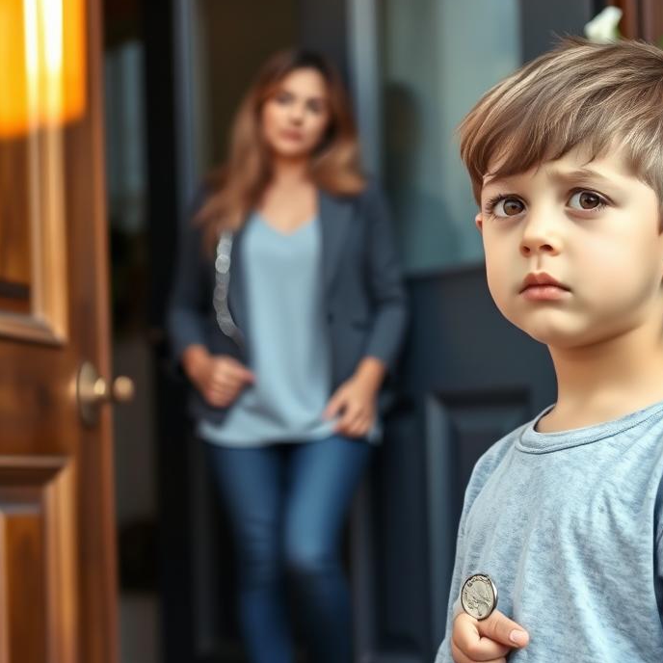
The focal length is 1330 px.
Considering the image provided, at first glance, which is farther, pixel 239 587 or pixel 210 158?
pixel 210 158

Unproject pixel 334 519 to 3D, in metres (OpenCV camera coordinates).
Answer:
(0.01, 0.40, 2.80)

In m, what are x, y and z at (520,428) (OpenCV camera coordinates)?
(0.16, 0.08, 1.11)

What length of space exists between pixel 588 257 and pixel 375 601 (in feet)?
6.90

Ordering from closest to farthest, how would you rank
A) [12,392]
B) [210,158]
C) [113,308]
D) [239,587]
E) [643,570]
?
1. [643,570]
2. [12,392]
3. [239,587]
4. [210,158]
5. [113,308]

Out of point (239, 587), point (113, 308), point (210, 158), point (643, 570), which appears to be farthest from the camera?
point (113, 308)

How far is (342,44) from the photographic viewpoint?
2985 mm

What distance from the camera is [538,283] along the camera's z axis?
0.95 meters

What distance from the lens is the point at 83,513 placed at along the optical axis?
2.33 m

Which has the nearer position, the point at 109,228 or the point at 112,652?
the point at 112,652

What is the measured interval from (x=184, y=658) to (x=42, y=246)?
1450mm

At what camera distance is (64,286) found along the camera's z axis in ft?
7.53

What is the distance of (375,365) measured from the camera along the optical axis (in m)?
2.78

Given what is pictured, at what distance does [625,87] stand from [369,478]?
204 cm

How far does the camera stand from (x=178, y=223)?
3.38 meters

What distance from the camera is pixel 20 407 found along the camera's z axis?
7.06ft

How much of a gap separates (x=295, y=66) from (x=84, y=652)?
4.33 ft

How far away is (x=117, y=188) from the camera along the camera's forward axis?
4.15 metres

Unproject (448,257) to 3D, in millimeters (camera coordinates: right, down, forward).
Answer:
(258, -162, 2927)

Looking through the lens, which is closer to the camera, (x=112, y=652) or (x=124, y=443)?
(x=112, y=652)

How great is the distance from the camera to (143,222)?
13.4 feet

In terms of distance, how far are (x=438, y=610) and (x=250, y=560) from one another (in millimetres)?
414

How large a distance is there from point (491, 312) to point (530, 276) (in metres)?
1.76
